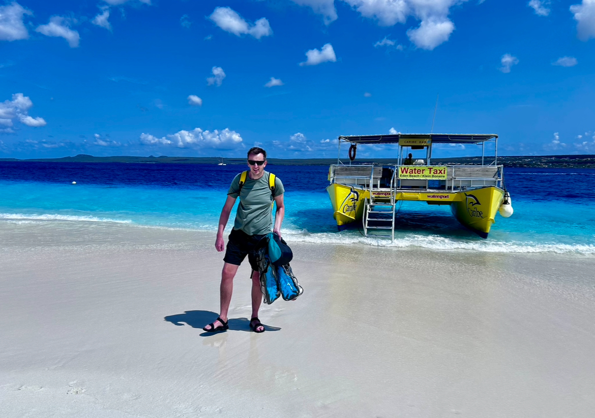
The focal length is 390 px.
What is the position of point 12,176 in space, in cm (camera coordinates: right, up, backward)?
(-3161, 361, -4272)

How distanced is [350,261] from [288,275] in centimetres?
375

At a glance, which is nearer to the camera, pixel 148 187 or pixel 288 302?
pixel 288 302

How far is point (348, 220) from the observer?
1064cm

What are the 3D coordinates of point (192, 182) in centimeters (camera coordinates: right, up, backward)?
(-1093, 275, -4009)

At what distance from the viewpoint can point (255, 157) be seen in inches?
131

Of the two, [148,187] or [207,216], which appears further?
[148,187]

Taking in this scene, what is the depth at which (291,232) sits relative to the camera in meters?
10.4

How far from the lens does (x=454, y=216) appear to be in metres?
12.9

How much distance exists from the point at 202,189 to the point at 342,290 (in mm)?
26543

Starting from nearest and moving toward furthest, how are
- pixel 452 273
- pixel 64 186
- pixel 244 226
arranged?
pixel 244 226, pixel 452 273, pixel 64 186

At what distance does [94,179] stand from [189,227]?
118ft

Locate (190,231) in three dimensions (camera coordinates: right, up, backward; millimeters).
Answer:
(-2850, -599, -10305)

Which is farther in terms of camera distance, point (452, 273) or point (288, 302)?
point (452, 273)

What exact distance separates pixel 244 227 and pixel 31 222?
10.5m

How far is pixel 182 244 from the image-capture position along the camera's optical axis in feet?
27.5

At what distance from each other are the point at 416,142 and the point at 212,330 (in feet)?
33.5

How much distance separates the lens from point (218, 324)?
349 centimetres

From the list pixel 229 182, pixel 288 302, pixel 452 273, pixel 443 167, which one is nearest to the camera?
pixel 288 302

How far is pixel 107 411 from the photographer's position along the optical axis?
2289 millimetres

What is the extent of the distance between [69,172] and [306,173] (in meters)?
36.3

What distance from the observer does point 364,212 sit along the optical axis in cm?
1017

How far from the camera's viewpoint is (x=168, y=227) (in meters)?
10.9
